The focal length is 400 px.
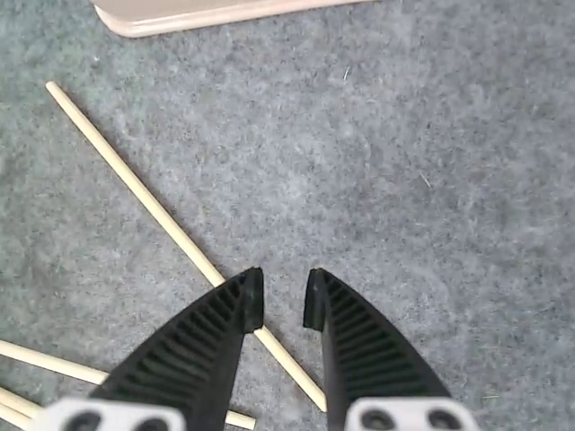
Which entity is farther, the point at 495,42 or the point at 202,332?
the point at 495,42

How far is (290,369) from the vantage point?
7.07 inches

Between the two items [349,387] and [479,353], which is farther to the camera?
[479,353]

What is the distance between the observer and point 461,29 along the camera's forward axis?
0.17 m

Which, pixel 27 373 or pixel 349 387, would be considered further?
pixel 27 373

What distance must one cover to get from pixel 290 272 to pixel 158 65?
0.366 feet

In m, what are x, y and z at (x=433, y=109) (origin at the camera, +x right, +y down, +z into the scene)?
(0.059, -0.046, 0.175)

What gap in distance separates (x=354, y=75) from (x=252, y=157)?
0.06m

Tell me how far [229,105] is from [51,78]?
8.5cm

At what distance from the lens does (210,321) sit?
0.344 feet

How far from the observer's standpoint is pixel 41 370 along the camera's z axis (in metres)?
0.19

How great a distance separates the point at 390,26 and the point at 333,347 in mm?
143

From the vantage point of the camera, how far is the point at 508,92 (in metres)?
0.17

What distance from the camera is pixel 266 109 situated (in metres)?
0.18

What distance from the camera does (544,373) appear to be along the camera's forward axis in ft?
0.56

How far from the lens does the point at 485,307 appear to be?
17.4 cm

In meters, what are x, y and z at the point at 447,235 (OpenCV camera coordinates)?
(0.066, 0.008, 0.175)
